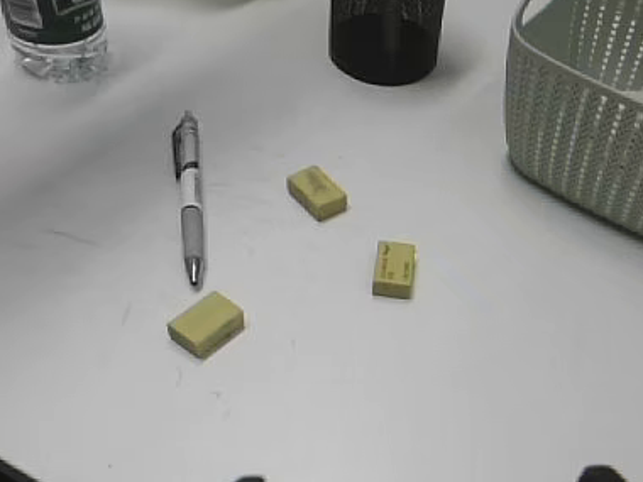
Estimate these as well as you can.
Which side should I shove the yellow eraser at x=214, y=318 from, left or right, so it slides out of the frame across the more distant side edge?
a. right
b. left
b.

Would a gripper nudging the yellow eraser straight to the image's closest side edge push it left or right?
a. right
b. left
b.

